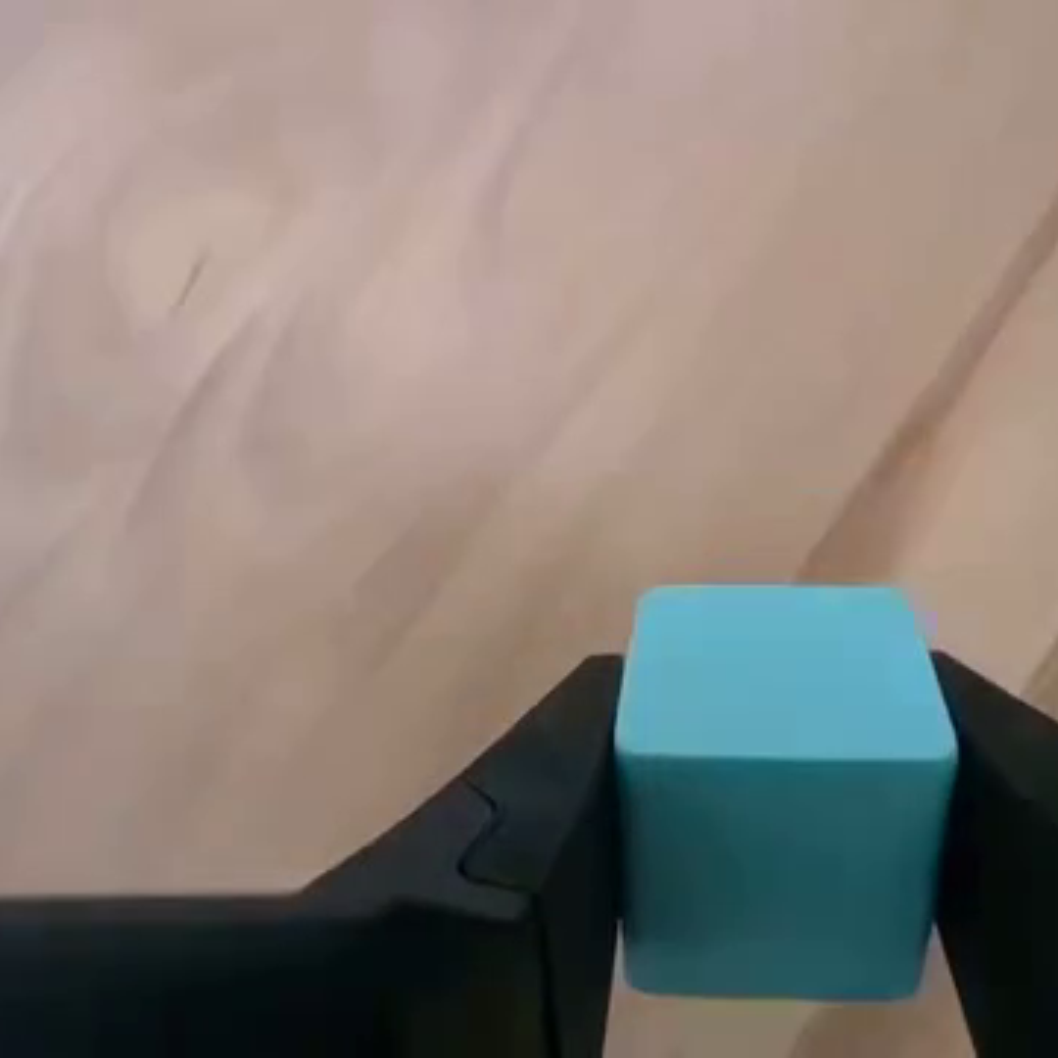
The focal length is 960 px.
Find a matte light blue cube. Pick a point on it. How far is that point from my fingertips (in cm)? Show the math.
Where the fingertips would meet: pixel (751, 705), depth ≈ 11.0 cm
Matte light blue cube: pixel (777, 780), depth ≈ 8.4 cm
Ahead = object depth − fingertip depth = 8.4 − 11.0 = -2.6 cm
Right of the fingertips ≈ 0.0 cm
Down from the fingertips ≈ 0.2 cm
Straight-line distance = √(ahead² + right² + down²) = √((-2.6)² + 0.0² + 0.2²) = 2.6 cm
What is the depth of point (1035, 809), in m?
0.067
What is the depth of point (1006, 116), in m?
0.165
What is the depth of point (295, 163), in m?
0.141
